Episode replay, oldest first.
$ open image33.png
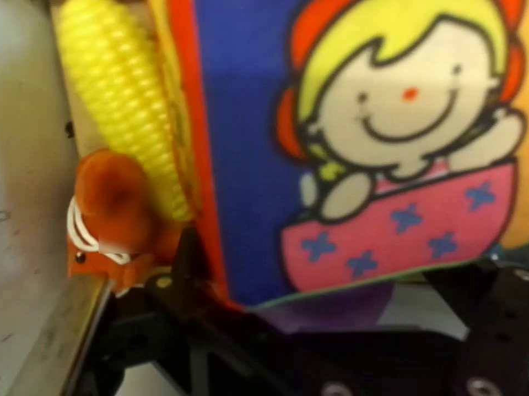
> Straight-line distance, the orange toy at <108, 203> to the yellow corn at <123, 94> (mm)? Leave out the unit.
38
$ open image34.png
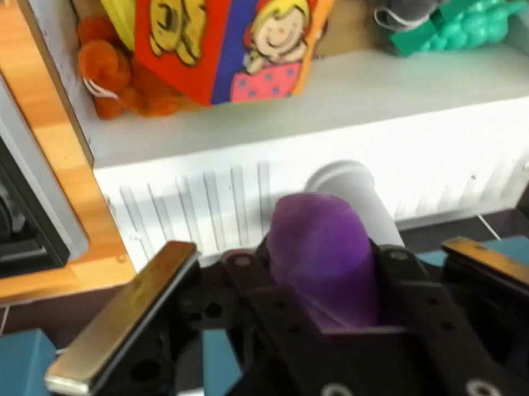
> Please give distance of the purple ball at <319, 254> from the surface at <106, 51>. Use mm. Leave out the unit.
191
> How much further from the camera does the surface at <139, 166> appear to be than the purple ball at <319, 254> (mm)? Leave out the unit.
109
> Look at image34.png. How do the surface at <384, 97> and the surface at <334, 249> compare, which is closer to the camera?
surface at <334, 249>
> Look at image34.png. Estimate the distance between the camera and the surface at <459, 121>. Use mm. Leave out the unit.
269
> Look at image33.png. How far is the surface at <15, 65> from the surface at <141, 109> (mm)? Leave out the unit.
48
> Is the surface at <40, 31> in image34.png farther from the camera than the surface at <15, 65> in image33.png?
yes
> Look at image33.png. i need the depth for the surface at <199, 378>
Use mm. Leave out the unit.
98
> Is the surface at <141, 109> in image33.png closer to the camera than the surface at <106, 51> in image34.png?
yes
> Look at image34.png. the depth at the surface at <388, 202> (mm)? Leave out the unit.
309
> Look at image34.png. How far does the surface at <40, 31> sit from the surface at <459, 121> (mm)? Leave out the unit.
249
